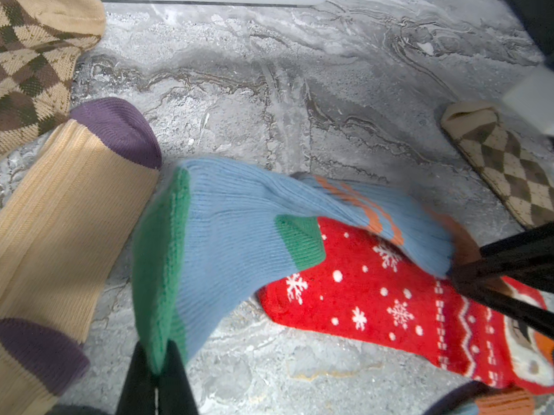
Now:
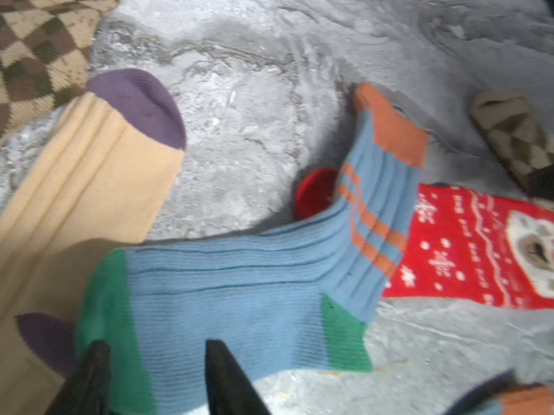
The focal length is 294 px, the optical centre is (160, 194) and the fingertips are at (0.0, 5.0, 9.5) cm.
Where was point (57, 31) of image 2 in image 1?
[42, 67]
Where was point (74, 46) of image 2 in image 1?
[57, 79]
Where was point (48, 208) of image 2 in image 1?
[30, 225]
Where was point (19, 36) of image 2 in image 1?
[9, 73]
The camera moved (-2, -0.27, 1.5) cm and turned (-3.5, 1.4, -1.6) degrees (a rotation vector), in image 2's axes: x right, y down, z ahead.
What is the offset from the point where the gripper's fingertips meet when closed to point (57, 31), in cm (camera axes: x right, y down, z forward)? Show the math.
In image 1: (42, 67)
Lens distortion: small
Without the rotation = (42, 67) rotated by (3.5, -1.4, 1.6) degrees = (34, 40)
Shift in x = 34 - 57 = -23 px
Pixels from centre = 34 - 160 = -126 px
Depth = (focal length · move right - pixels from centre · move ahead) / shift = (294 · (-2) - (-126) · 1.5) / (-23) = (-588 - (-189)) / (-23) = -399 / (-23) = 17.3 cm
Right of the camera ≈ -6.0 cm
Down from the camera ≈ -9.0 cm
Offset = (right, down, depth) - fingertips = (-6.0, -9.0, 17.3) - (0.0, 5.0, 9.5) = (-6.0, -14.0, 7.8) cm
If I closed now, would that point be between the fingertips? no
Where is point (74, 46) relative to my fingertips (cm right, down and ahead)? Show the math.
In image 1: (57, 79)
Lens distortion: small
Without the rotation = (57, 79) rotated by (3.5, -1.4, 1.6) degrees = (50, 54)
Shift in x = 50 - 74 = -24 px
Pixels from centre = 50 - 160 = -110 px
Depth = (focal length · move right - pixels from centre · move ahead) / shift = (294 · (-2) - (-110) · 1.5) / (-24) = (-588 - (-165)) / (-24) = -423 / (-24) = 17.6 cm
Right of the camera ≈ -5.1 cm
Down from the camera ≈ -8.3 cm
Offset = (right, down, depth) - fingertips = (-5.1, -8.3, 17.6) - (0.0, 5.0, 9.5) = (-5.1, -13.3, 8.1) cm
If I closed now, would that point be between the fingertips? no
